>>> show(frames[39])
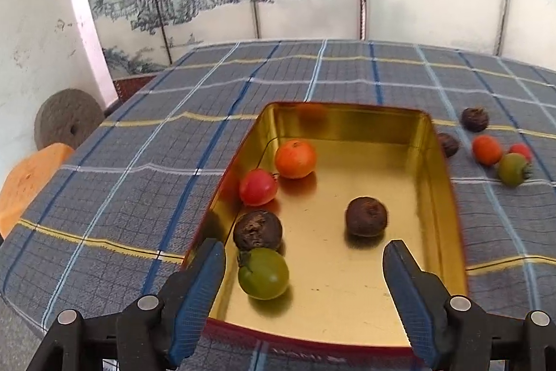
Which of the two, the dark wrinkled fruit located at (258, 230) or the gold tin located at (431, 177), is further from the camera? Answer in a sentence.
The more distant is the gold tin.
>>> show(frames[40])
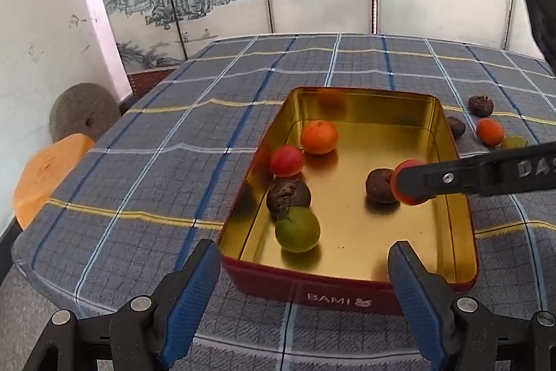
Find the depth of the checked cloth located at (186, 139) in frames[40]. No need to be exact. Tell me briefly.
Depth: 15 inches.
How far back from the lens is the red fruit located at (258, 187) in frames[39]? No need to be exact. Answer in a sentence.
Its depth is about 10 inches.
